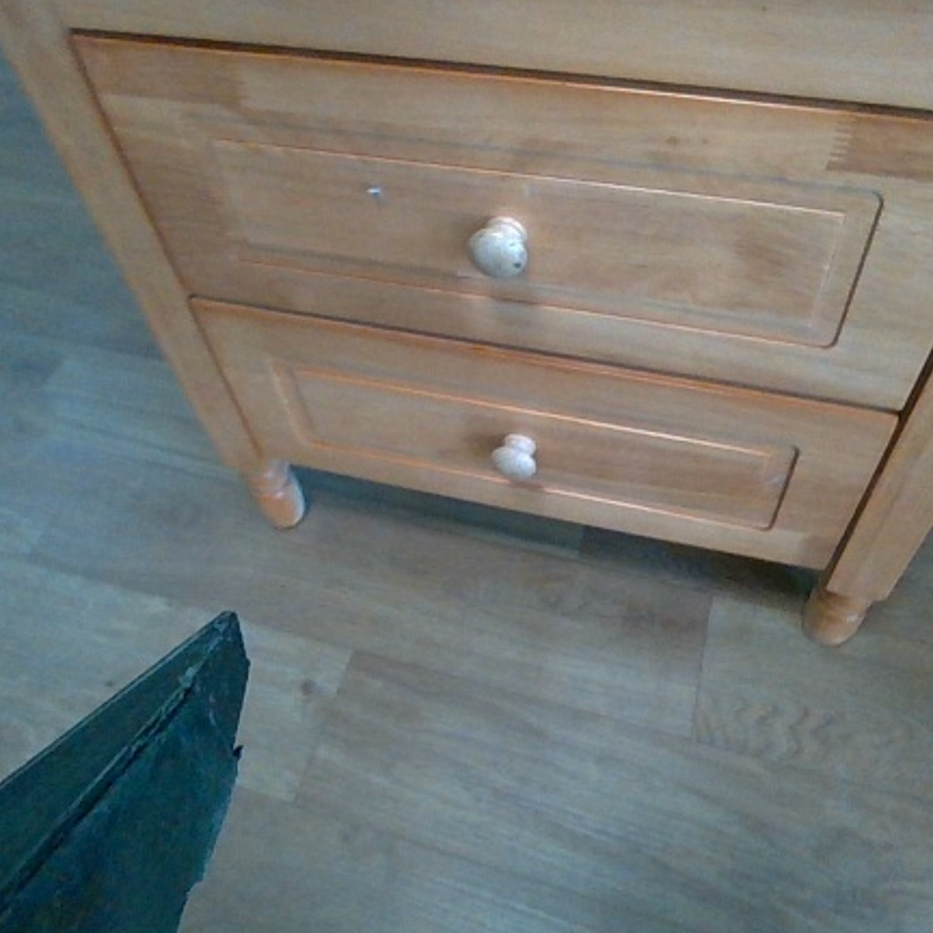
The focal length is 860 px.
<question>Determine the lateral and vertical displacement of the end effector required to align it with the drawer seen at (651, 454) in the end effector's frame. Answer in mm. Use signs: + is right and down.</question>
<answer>66, 169</answer>
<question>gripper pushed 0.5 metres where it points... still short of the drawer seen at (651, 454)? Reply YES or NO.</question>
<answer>NO</answer>
